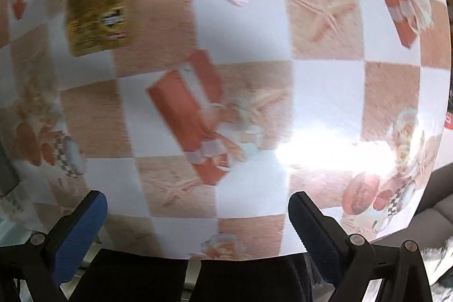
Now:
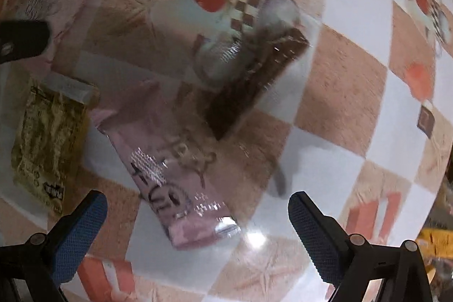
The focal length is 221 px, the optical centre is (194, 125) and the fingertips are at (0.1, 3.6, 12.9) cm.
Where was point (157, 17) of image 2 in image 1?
out of view
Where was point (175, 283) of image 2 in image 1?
[255, 54]
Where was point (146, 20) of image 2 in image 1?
out of view
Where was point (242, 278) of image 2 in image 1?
[311, 24]
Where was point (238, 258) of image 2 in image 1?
out of view
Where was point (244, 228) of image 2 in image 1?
out of view
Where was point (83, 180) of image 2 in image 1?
out of view
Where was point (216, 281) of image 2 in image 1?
[292, 36]
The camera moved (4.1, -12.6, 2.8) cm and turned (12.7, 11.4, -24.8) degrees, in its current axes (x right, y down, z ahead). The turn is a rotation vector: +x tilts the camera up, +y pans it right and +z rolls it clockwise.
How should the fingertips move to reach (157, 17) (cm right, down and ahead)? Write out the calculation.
In image 1: out of view, so can't triangulate
Depth by eye: about 13.0 cm
Right of the camera: about -2.4 cm
Down from the camera: about -7.0 cm
Offset = (right, down, depth) - fingertips = (-2.4, -7.0, 13.0) - (0.1, 3.6, 12.9) = (-2.5, -10.6, 0.1) cm
Is that point where the fingertips would close? no
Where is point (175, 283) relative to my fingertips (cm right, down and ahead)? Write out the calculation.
In image 1: (255, 54)
Lens distortion: too large to triangulate
Depth by eye: about 14.1 cm
Right of the camera: about -1.6 cm
Down from the camera: about 12.5 cm
Offset = (right, down, depth) - fingertips = (-1.6, 12.5, 14.1) - (0.1, 3.6, 12.9) = (-1.7, 8.9, 1.2) cm
Is that point where the fingertips would close? no
